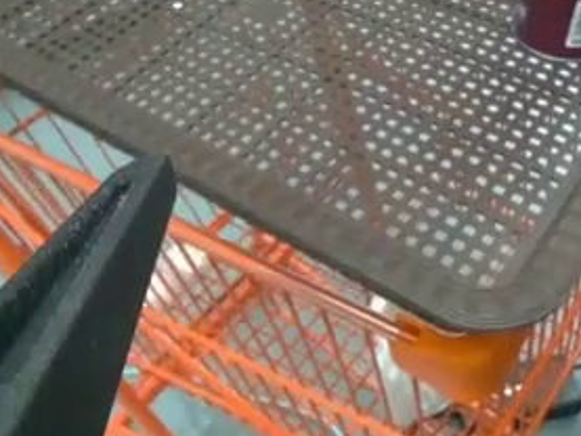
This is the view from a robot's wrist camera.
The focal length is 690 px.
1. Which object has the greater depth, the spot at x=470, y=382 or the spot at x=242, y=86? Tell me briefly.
The more distant is the spot at x=242, y=86.
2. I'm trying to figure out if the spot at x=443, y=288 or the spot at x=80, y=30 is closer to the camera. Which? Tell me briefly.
The spot at x=443, y=288.
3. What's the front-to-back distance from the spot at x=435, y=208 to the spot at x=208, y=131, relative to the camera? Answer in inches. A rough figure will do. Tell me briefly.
2 inches farther.
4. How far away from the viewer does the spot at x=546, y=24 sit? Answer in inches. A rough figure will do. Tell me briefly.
Maybe 16 inches.
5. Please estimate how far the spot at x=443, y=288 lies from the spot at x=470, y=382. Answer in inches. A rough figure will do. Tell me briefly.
4 inches
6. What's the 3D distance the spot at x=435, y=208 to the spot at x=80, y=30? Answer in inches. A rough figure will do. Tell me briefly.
Close to 11 inches.
